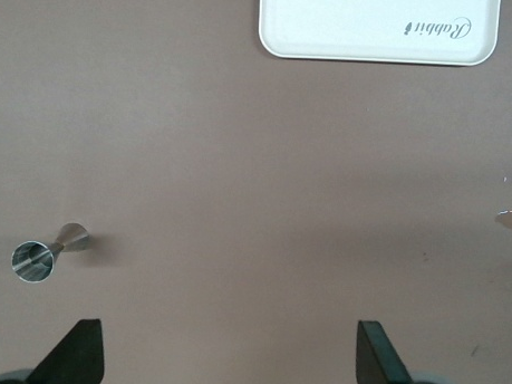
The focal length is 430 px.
The silver cone-shaped metal cup lies roughly 40.9 cm from the fingertips.
